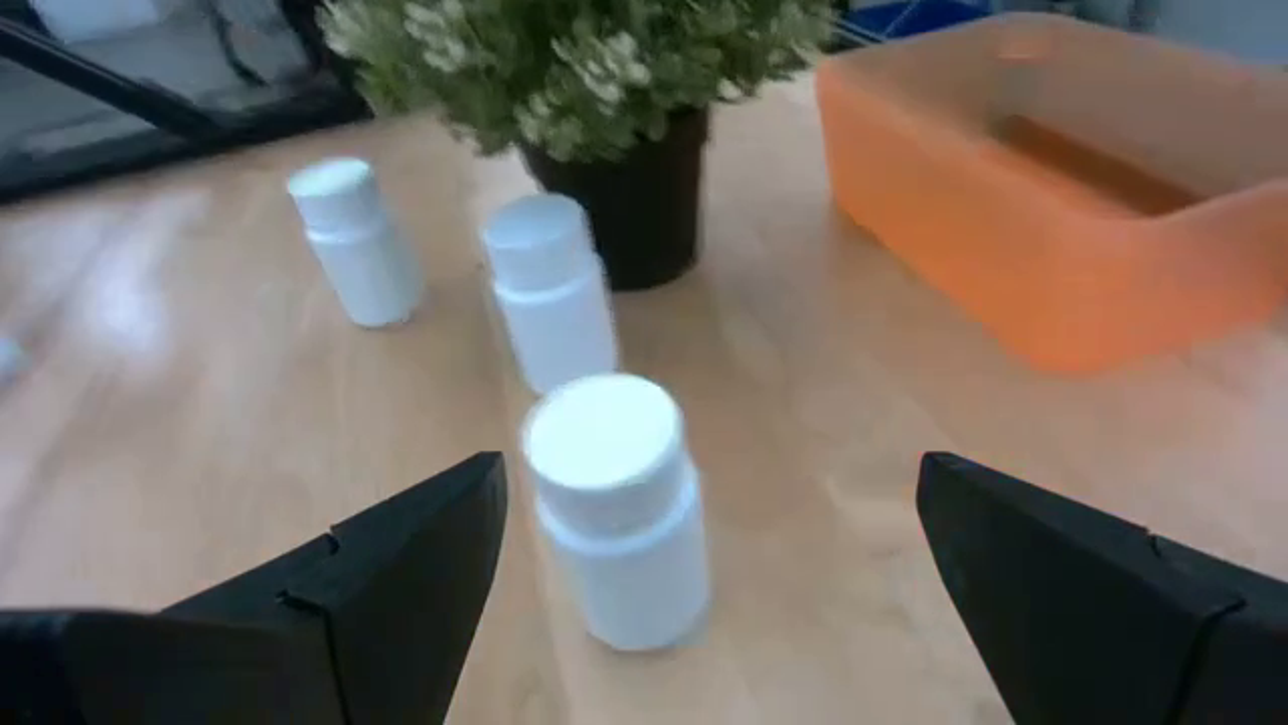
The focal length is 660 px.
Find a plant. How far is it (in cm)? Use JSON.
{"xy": [556, 73], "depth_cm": 18.8}
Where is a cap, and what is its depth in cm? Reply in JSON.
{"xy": [606, 452], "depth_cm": 14.2}
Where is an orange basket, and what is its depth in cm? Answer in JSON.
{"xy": [1057, 150], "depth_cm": 33.4}
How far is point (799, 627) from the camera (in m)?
0.179
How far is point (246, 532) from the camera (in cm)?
23.2
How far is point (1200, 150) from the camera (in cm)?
27.0
